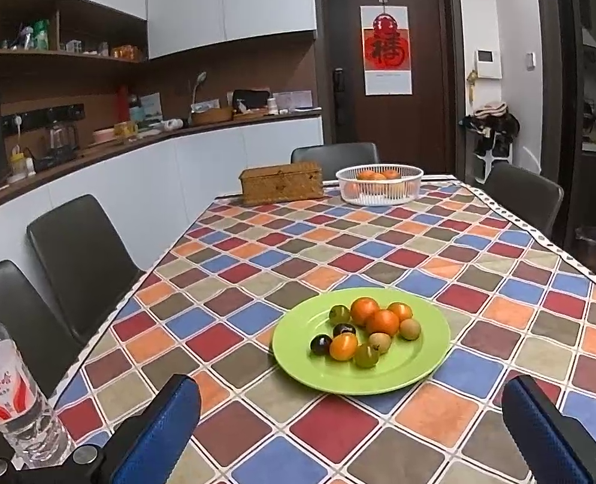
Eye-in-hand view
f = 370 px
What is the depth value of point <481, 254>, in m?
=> 0.649
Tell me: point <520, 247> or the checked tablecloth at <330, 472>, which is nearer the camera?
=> checked tablecloth at <330, 472>
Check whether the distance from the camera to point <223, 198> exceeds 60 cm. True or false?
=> true
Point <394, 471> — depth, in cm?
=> 26.8
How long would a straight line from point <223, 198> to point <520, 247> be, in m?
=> 0.988
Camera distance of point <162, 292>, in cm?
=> 66.4
